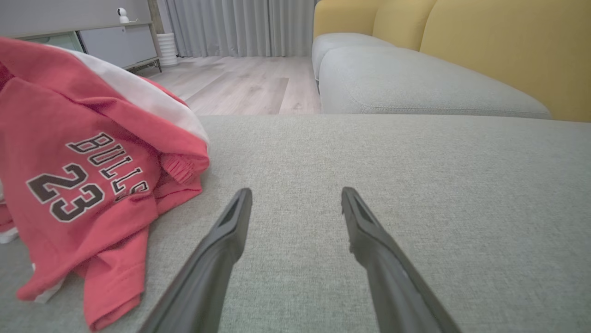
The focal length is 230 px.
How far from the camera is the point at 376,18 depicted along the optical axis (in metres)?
2.260

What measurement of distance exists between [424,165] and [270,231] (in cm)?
17.9

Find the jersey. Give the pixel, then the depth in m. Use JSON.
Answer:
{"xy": [78, 185], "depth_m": 0.151}

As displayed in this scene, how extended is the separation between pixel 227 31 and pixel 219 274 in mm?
3966

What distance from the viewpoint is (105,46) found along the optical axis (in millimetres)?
1752

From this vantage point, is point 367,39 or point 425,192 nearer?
point 425,192

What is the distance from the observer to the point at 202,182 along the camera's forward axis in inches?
9.18

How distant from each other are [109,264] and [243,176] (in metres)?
0.129

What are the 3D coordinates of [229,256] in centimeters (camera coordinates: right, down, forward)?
(-2.3, 2.7, 7.8)

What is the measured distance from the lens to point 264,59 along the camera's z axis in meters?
3.131

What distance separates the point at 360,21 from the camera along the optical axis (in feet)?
7.683

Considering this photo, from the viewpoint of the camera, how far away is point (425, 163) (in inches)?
9.64

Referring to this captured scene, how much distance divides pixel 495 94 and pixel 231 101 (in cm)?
150.0

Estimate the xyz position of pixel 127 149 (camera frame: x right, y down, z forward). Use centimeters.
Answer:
(-13.4, -2.2, 17.6)

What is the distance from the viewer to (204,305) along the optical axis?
5.9 cm

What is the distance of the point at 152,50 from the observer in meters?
2.348

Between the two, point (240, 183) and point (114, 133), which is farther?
point (240, 183)

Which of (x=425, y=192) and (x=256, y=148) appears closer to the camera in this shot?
(x=425, y=192)
